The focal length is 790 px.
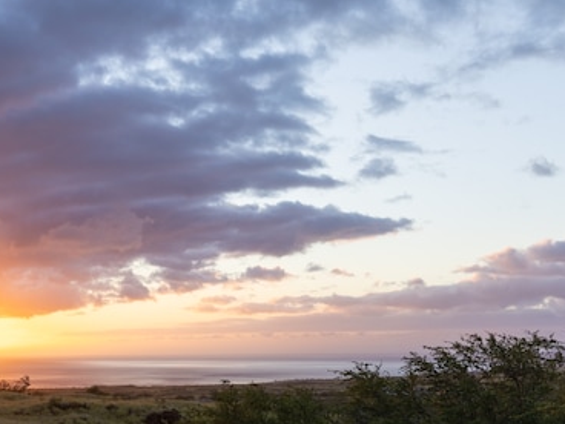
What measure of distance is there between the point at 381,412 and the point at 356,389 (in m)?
0.97

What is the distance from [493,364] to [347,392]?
4314 millimetres

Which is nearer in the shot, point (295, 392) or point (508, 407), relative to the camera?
point (508, 407)

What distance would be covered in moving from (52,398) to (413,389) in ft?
177

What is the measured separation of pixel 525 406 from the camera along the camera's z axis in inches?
828

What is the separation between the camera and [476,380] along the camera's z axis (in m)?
22.3

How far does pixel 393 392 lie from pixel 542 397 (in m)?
4.15

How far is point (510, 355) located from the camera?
2252 cm

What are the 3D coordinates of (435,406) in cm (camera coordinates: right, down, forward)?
(424, 545, 2226)

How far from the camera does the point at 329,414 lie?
88.2 ft

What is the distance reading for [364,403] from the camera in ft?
76.4

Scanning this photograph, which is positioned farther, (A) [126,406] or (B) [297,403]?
(A) [126,406]

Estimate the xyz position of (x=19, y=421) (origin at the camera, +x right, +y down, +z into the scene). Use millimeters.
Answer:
(-16244, 12970, 46684)

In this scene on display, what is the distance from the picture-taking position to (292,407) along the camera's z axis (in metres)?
30.2

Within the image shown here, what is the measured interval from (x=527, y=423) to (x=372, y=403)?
428cm

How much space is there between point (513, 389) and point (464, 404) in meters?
1.40

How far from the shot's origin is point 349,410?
2376 centimetres

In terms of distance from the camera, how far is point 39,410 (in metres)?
59.0

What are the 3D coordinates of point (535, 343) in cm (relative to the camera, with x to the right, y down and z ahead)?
(702, 370, 2263)

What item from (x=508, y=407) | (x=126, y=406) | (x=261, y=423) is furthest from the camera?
(x=126, y=406)

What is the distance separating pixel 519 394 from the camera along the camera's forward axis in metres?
21.6

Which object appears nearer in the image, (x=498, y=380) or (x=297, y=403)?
(x=498, y=380)

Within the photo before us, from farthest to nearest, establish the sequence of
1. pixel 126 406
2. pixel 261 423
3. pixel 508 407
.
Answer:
pixel 126 406, pixel 261 423, pixel 508 407
